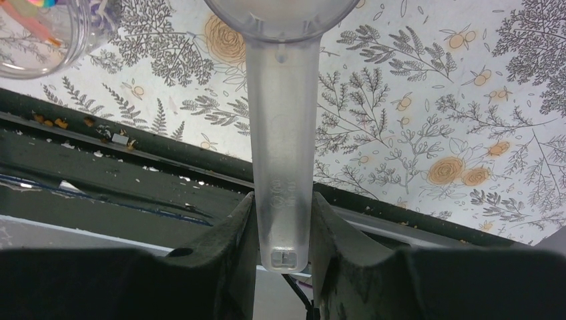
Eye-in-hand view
In terms of distance from the camera, does the spot at pixel (85, 281) exceed the spot at pixel (200, 170)? Answer yes or no. No
What is the distance between the camera and the spot at pixel (515, 179)? 330 mm
how far is the spot at pixel (288, 243) from the spot at pixel (478, 38) in real life 230 mm
How far back from the lens is the spot at pixel (109, 216)? 320 mm
nearer the camera? the spot at pixel (493, 108) or the spot at pixel (288, 243) The spot at pixel (288, 243)
